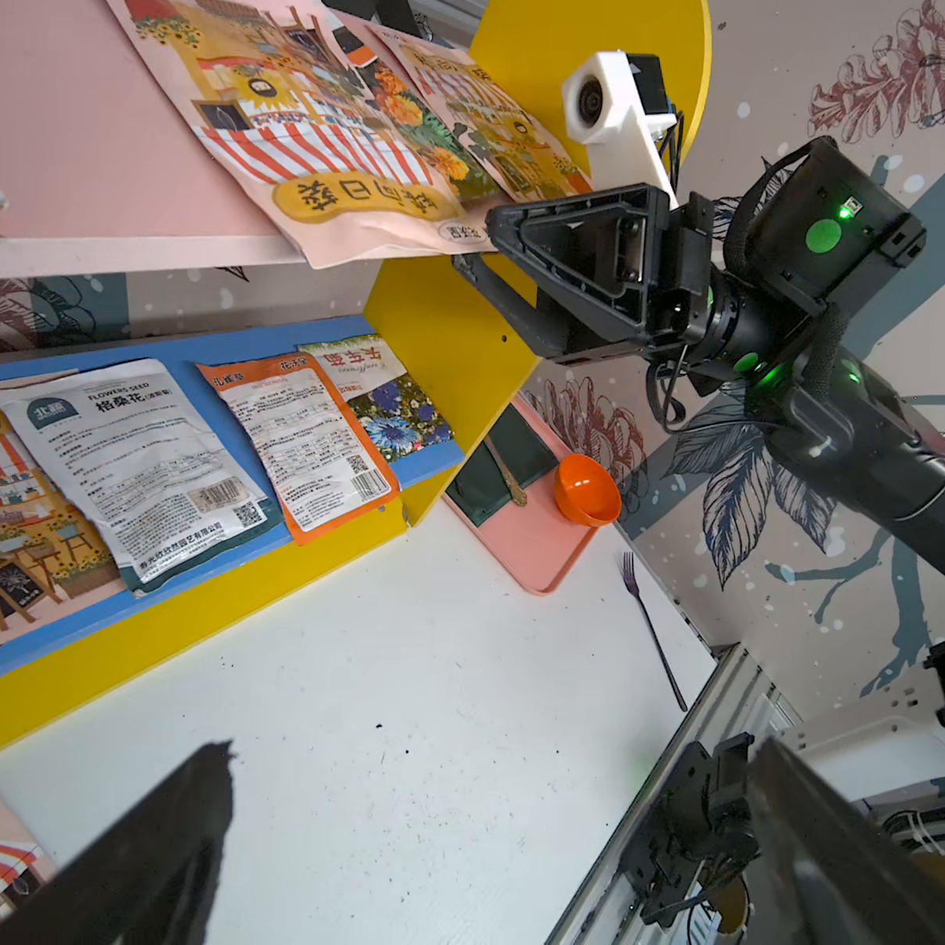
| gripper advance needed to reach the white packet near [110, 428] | 29 centimeters |
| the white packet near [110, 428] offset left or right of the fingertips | left 27 centimeters |
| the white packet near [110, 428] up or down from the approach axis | down |
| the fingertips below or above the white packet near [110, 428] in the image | below |
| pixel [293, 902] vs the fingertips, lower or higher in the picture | lower |
